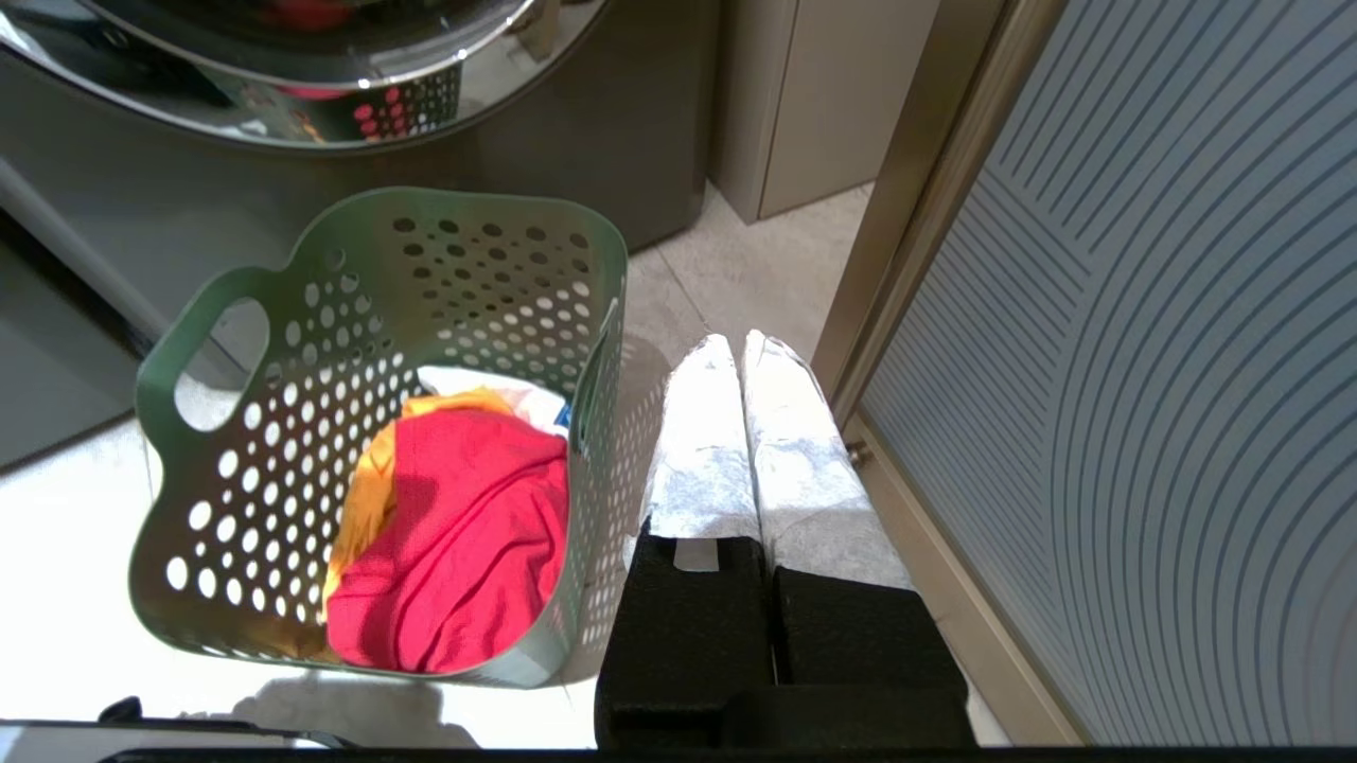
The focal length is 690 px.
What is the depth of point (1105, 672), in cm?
51.1
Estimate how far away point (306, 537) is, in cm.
59.7
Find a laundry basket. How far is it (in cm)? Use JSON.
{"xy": [436, 277], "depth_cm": 68.1}
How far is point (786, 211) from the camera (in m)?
1.02
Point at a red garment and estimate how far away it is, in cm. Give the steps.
Pixel: (445, 589)
Opposite edges: (411, 671), (510, 416)
Size in the image = sqrt((510 - 411)^2 + (671 - 416)^2) = 274 px
Physical size ≈ 25.4 cm
Distance from the camera = focal length * physical size / size in the image = 690 * 25.4 / 274 = 64.0 cm
